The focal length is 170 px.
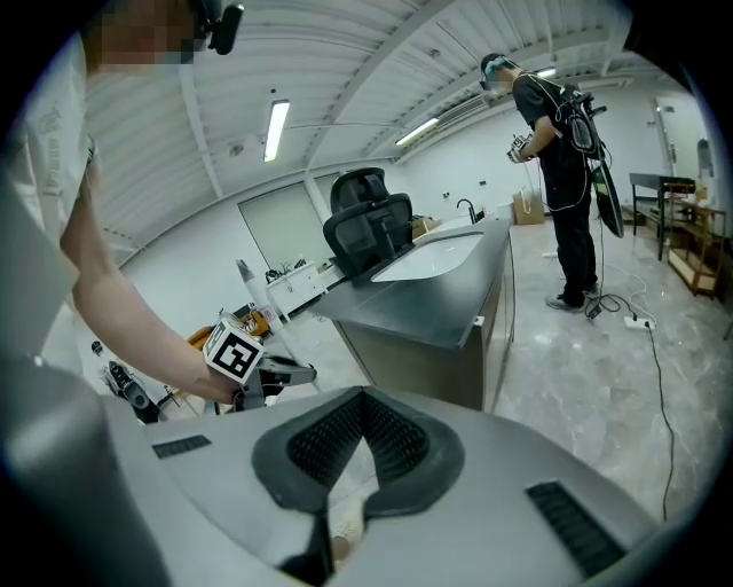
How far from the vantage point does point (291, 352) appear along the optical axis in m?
0.304

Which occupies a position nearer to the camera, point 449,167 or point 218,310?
point 218,310

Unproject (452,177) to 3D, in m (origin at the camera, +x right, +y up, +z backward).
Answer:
(2.309, 3.287, -3.830)

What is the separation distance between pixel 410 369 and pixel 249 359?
0.344 meters

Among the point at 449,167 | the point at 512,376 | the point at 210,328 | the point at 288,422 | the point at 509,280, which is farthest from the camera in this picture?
the point at 449,167

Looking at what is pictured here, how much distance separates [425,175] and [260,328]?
564.8cm

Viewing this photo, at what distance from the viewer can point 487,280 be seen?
268mm

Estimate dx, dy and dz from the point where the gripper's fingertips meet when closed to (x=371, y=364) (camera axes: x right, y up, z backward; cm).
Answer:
(2.2, -16.2, -44.9)

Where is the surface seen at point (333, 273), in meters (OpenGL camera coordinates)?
(-0.738, 0.569, -3.778)

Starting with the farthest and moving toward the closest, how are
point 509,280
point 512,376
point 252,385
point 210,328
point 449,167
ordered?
1. point 449,167
2. point 210,328
3. point 512,376
4. point 509,280
5. point 252,385

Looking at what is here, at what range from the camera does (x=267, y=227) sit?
3086 millimetres

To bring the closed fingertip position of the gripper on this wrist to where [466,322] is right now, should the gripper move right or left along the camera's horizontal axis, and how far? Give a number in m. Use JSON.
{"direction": "right", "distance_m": 0.136}

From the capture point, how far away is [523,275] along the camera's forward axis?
141.6cm

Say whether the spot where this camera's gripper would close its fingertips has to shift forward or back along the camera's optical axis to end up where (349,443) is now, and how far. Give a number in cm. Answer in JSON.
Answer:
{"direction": "back", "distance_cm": 2.4}

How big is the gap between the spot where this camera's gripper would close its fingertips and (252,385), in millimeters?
216

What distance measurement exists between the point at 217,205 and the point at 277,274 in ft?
6.136

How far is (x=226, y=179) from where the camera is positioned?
7.072ft

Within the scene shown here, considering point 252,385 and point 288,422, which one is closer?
point 288,422

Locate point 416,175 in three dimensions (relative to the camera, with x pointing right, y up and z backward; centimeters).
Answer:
(148.4, 372.1, -449.6)

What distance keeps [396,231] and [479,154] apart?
455.6 cm

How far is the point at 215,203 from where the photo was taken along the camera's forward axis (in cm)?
243.1

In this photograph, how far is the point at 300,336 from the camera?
2292mm

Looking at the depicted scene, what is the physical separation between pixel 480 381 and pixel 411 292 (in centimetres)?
21.1

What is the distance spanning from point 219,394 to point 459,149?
5.593 m

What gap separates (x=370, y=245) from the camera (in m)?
0.790

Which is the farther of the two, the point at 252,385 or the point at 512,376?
the point at 512,376

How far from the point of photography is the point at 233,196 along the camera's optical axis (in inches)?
102.17
